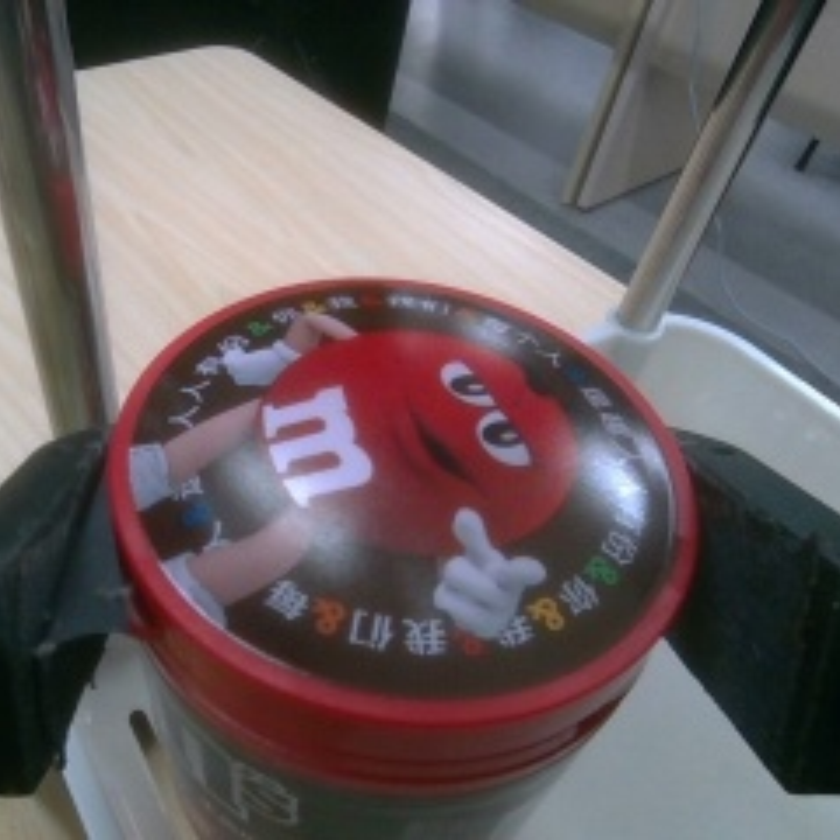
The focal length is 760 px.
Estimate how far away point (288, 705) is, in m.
0.064
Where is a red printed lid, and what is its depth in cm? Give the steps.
Position in the image: (400, 498)
Opposite edges: (120, 530), (691, 530)
Span in pixels = 691 - 120 = 571 px
Real span: about 5.7 cm
Depth = focal length * real span / span in pixels = 760 * 5.7 / 571 = 7.6 cm
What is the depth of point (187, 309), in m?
0.318
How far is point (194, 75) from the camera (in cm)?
46.7
